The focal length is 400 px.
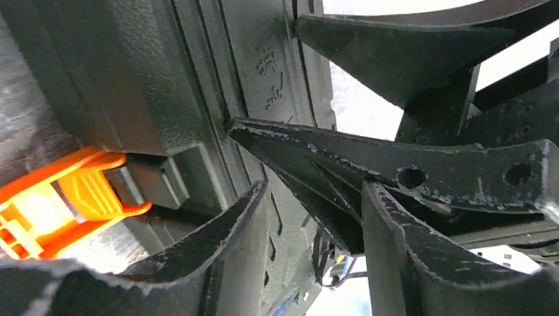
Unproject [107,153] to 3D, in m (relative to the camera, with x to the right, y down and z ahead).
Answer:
(-0.068, -0.002, 0.169)

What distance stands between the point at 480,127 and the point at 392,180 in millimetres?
53

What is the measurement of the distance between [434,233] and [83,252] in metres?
0.169

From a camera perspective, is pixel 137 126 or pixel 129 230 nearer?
pixel 137 126

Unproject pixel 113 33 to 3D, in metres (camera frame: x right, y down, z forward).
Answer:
(-0.050, -0.038, 0.125)

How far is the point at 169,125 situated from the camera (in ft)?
0.477

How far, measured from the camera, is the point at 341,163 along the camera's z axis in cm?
14.5

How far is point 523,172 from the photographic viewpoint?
0.352 ft

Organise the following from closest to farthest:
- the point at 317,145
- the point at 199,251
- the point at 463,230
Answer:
the point at 199,251, the point at 463,230, the point at 317,145

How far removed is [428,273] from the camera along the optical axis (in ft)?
0.206

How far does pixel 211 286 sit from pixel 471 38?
15.5cm

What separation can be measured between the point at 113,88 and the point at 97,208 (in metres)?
0.063

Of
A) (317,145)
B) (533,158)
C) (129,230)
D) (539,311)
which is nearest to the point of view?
(539,311)

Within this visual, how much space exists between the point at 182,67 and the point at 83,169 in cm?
6.1

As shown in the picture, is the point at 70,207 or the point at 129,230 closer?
the point at 70,207

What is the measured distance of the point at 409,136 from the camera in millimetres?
202

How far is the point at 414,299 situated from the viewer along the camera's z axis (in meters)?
0.063

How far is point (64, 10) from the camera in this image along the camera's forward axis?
0.124m

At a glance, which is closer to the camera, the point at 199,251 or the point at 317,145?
the point at 199,251

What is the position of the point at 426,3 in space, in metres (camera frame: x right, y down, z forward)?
(0.265, -0.279, 0.687)

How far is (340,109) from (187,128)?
0.350 meters

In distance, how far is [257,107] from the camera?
18.8 centimetres

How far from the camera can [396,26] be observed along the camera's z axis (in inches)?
7.04
